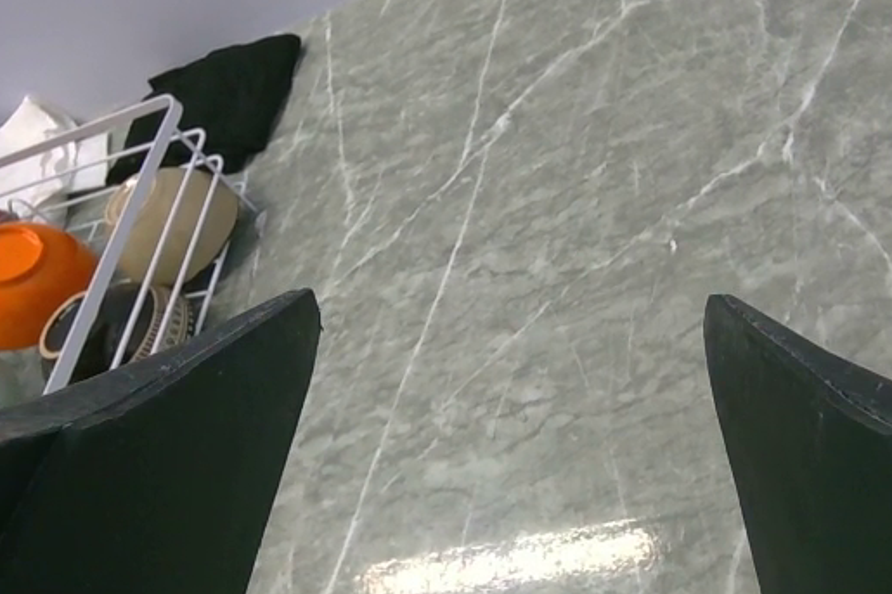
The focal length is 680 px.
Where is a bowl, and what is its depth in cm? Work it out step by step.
Location: (23, 267)
Opposite edges: (30, 224), (30, 345)
Size in pixels = 345 - 224 = 121 px
Real size ≈ 9.9 cm
Distance from the camera = focal length · real size / size in pixels = 680 · 9.9 / 121 = 55.6 cm
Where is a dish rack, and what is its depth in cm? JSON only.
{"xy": [77, 212], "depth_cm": 73.8}
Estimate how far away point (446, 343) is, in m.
0.441
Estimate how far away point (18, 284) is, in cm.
53.1
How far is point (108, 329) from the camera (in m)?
0.472
